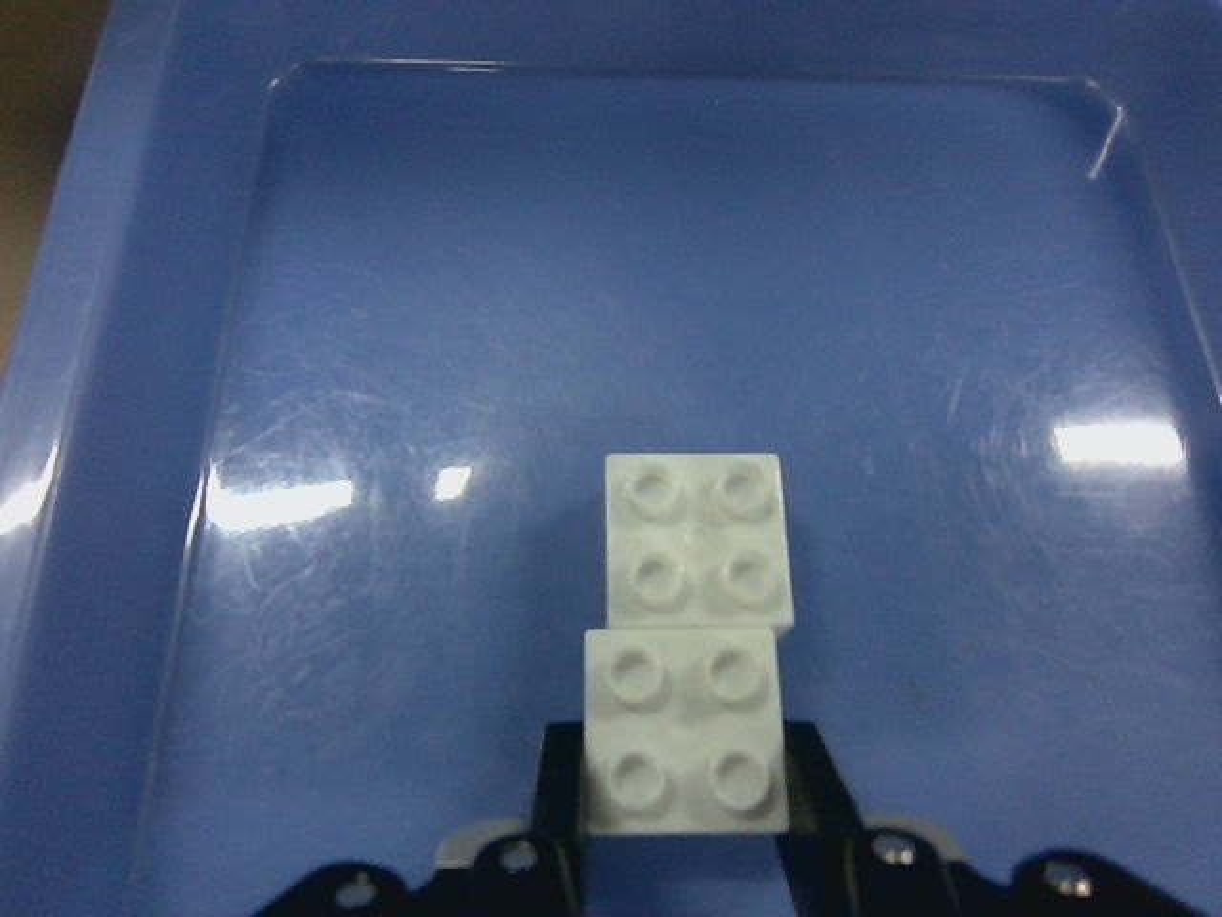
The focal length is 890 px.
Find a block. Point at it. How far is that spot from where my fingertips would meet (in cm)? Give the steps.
Where the fingertips would meet: at (680, 778), depth ≈ 16.0 cm
Block: at (684, 744), depth ≈ 14.2 cm
Ahead = object depth - fingertip depth = 14.2 - 16.0 = -1.8 cm
Right of the fingertips ≈ -0.1 cm
Down from the fingertips ≈ -1.2 cm
Straight-line distance = √(ahead² + right² + down²) = √((-1.8)² + (-0.1)² + (-1.2)²) = 2.2 cm
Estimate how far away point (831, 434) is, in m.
0.188
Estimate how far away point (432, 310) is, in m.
0.195
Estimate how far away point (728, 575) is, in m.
0.151
